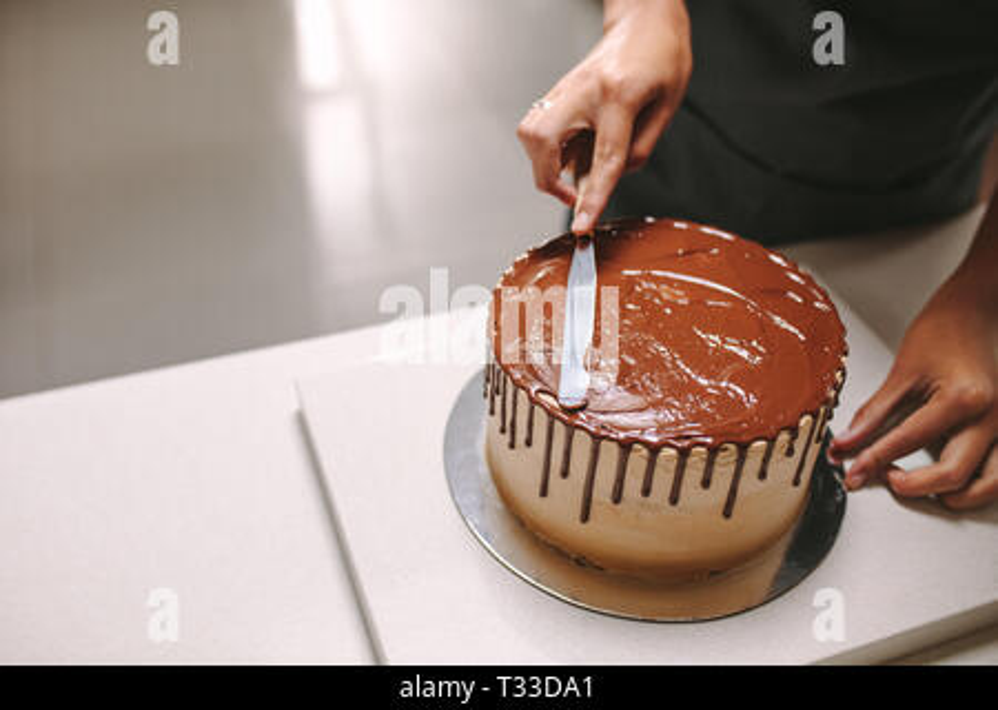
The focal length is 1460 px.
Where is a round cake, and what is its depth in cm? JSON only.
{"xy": [662, 398], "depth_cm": 81.6}
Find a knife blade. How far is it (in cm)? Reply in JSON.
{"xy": [577, 322], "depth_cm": 85.0}
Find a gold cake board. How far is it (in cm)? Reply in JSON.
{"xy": [622, 586], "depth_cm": 85.3}
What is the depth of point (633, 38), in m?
0.936
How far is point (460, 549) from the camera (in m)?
0.873
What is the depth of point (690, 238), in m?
0.919
